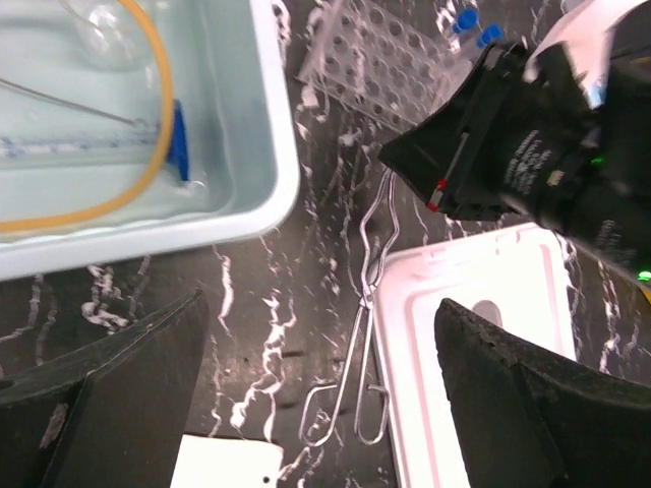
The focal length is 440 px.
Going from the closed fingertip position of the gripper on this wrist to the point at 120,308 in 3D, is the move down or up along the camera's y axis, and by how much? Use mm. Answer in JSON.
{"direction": "down", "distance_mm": 29}

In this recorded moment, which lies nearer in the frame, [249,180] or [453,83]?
[249,180]

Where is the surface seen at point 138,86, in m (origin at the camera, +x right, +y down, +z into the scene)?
(-0.139, -0.117, 0.326)

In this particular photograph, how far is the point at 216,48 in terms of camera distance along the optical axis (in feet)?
0.96

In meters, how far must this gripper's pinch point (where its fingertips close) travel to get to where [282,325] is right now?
0.23

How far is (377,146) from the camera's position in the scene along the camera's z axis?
0.40 metres

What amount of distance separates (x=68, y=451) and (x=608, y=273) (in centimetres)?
54.9

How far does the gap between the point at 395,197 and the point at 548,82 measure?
0.19 m

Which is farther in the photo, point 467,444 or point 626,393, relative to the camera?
point 467,444

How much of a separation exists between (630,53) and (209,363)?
32.3 centimetres

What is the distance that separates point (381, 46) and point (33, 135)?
11.32 inches

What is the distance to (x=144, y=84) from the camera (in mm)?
327

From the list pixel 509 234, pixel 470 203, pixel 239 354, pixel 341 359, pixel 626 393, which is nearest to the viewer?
pixel 626 393

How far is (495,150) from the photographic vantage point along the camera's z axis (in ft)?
0.77

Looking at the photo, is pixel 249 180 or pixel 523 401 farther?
pixel 249 180

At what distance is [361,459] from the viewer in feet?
1.29

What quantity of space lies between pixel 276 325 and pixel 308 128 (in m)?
0.17

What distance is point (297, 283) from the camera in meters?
0.37

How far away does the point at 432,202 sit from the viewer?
26.6 centimetres

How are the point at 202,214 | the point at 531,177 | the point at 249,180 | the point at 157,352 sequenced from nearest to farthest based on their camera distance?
1. the point at 157,352
2. the point at 531,177
3. the point at 249,180
4. the point at 202,214

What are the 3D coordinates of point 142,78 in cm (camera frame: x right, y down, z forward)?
(-13.6, -12.3, 32.7)

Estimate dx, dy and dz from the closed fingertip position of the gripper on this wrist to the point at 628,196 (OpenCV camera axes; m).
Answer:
(0.127, -0.039, 0.030)

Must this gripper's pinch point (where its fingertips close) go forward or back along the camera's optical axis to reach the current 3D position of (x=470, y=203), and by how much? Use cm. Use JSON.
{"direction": "forward", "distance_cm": 10.2}

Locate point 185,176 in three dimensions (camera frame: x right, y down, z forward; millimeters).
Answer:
(-99, -48, 313)

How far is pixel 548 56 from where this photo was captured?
0.22 metres

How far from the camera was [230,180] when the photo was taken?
1.037 ft
